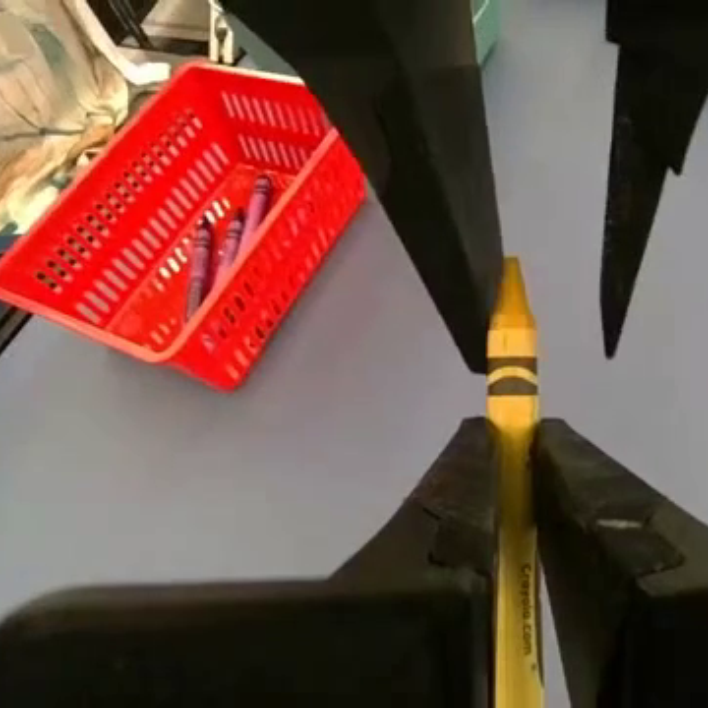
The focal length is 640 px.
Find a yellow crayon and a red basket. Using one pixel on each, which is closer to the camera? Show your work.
Yellow crayon: pixel (514, 331), depth ~ 10.7 cm
Red basket: pixel (93, 272), depth ~ 30.2 cm
Depths: 10.7 < 30.2
Closer to the camera: yellow crayon
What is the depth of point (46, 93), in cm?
172.2
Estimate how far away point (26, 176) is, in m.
1.784
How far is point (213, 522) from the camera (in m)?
0.256
